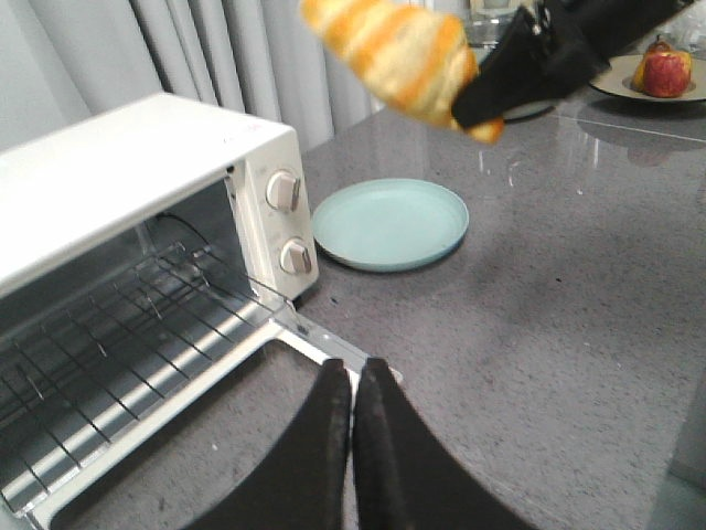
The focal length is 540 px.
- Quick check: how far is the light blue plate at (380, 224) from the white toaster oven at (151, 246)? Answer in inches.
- About 11.0 inches.
